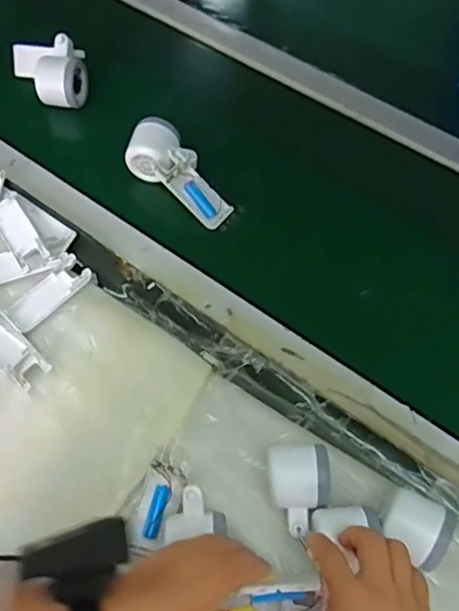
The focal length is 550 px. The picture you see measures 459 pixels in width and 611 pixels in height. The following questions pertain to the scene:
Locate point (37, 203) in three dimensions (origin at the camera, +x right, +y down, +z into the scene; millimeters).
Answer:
(-239, -121, 689)

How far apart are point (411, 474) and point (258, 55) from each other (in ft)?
1.931

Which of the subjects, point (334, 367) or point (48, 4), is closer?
point (334, 367)

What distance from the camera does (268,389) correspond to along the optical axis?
575mm

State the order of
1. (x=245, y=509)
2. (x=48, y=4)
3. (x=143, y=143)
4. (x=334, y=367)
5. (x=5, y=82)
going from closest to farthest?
1. (x=245, y=509)
2. (x=334, y=367)
3. (x=143, y=143)
4. (x=5, y=82)
5. (x=48, y=4)

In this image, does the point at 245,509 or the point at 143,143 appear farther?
the point at 143,143

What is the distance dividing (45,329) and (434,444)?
1.406 ft

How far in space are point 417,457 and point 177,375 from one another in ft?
0.837

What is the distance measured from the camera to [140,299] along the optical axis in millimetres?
629

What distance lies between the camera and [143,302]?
627 mm

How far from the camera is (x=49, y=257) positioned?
63.8cm

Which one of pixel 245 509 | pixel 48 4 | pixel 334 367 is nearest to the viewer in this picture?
pixel 245 509

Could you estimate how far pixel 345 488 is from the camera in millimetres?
507

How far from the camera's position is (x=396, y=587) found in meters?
0.373

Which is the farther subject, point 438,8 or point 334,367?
point 438,8

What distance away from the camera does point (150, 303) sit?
62.8 centimetres

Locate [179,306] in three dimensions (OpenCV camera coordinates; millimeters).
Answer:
(-59, 6, 626)

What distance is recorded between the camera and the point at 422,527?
17.84 inches

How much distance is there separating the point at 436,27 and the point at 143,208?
49.0cm

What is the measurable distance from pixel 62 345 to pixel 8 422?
0.098 metres

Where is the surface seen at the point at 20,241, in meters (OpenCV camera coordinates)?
(-0.244, -0.069, 0.639)

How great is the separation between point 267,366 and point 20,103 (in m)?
0.541

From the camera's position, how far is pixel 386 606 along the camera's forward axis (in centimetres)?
36.5
